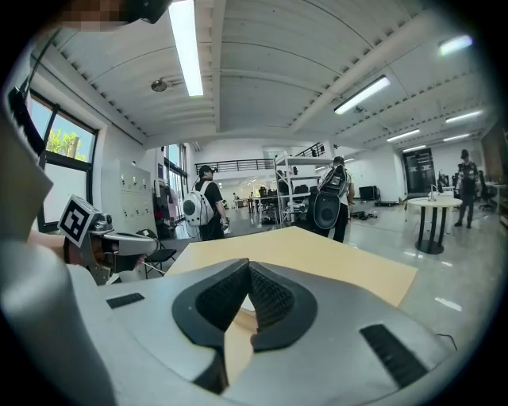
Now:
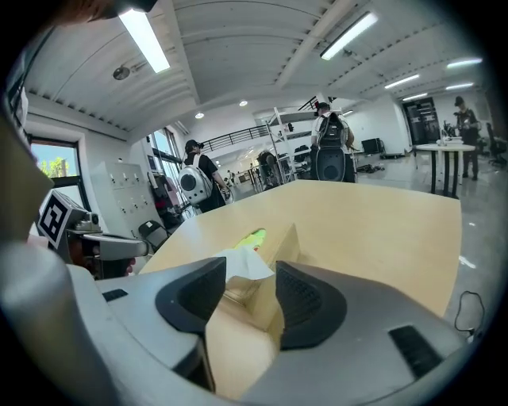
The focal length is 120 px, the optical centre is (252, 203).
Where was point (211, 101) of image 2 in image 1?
[229, 132]
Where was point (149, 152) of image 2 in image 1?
[160, 161]
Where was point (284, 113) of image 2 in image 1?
[292, 157]
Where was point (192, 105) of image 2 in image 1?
[212, 131]
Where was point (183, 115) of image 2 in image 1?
[201, 137]
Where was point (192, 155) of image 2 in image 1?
[202, 181]
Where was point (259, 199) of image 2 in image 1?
[258, 240]
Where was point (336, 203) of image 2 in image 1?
[320, 260]
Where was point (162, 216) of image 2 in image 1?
[158, 226]
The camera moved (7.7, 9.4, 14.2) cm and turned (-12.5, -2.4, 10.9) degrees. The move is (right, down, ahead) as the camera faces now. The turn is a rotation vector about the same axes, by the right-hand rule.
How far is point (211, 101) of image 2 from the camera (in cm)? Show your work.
Match in image 1: (229, 132)
Lens distortion: too large to triangulate
Estimated depth ≈ 200.1 cm
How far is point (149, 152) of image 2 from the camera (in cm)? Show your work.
Match in image 1: (160, 161)
Lens distortion: too large to triangulate
Estimated depth ≈ 284.1 cm
